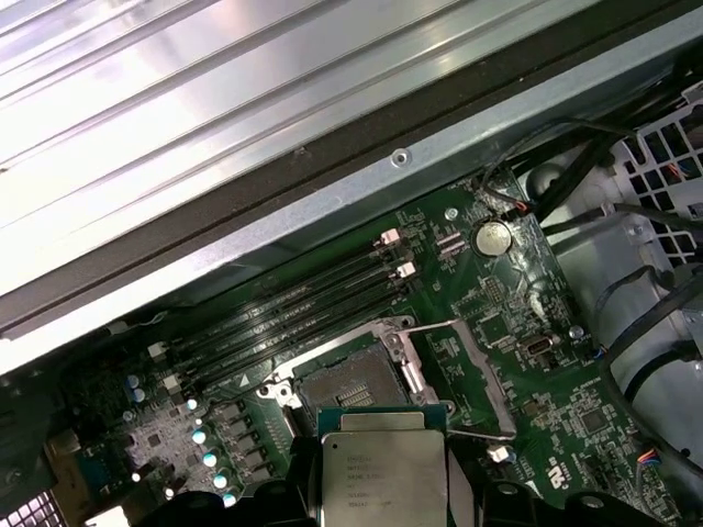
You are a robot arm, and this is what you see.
* **the cpu at pixel (381, 472) distance to camera (cm):** 13.9
* **distance the cpu at pixel (381, 472) to the surface at (288, 53) (cm):** 25.8
* **real distance the surface at (73, 479) to the surface at (346, 357) (cm):** 16.9
* **the surface at (288, 53) depth from viewpoint (cm):** 28.4
* **the surface at (575, 131) / the surface at (539, 150) distance (cm):** 2.5
* **the surface at (449, 30) depth estimate (cm):** 28.2
* **the surface at (644, 177) camera distance (cm):** 24.6
